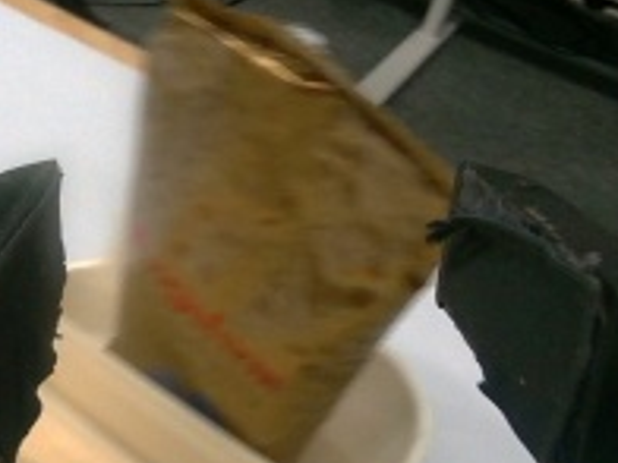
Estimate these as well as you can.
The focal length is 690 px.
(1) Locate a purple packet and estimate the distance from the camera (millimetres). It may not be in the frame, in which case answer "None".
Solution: None
